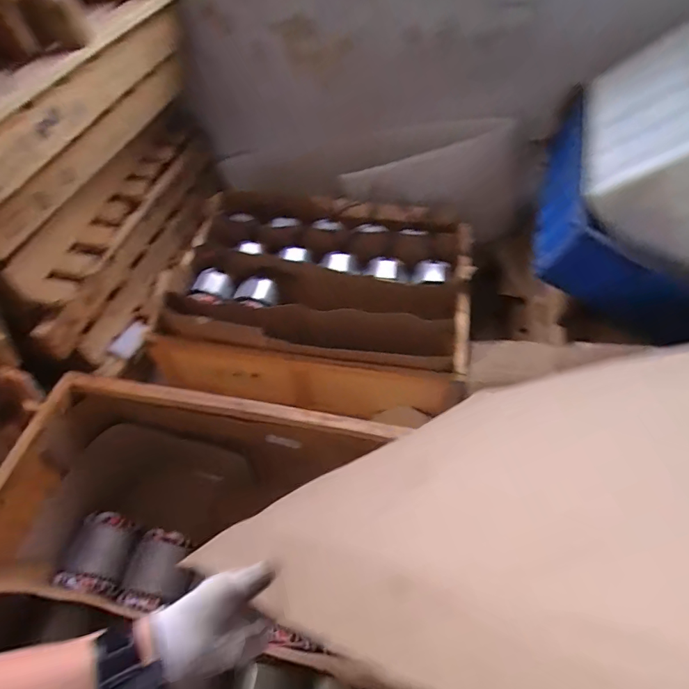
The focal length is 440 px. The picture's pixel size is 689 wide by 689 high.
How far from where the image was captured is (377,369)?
3.932 feet

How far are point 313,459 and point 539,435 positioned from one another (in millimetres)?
718

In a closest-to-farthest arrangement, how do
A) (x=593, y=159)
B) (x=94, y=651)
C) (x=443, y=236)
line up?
1. (x=94, y=651)
2. (x=593, y=159)
3. (x=443, y=236)

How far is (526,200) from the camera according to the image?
62.84 inches

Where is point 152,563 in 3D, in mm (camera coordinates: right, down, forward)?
(-461, 524, 1048)

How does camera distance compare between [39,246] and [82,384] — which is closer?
[82,384]

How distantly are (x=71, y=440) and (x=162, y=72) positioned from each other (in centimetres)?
112.0

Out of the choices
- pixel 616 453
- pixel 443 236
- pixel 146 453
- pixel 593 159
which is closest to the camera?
pixel 616 453

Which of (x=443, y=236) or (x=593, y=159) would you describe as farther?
(x=443, y=236)

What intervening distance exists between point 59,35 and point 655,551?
4.339 ft

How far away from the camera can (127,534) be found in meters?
1.09

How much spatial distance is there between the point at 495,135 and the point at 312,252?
72.2cm

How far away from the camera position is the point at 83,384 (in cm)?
99.1

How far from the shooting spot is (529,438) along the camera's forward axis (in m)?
0.51

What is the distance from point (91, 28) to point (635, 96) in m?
1.24

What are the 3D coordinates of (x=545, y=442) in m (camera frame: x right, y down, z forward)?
(0.227, 0.110, 0.492)

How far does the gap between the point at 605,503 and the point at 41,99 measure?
1182mm

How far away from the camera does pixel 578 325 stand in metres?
1.09

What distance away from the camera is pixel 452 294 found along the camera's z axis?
4.193 ft

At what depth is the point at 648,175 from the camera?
811mm

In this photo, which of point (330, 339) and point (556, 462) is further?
point (330, 339)

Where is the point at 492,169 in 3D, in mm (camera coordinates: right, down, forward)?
(527, -624, 1559)

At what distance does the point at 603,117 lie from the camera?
1.06m
